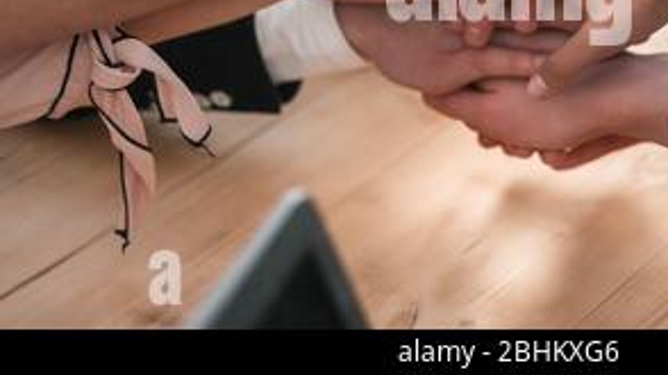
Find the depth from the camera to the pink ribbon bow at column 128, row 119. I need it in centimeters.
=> About 122.3 centimeters.
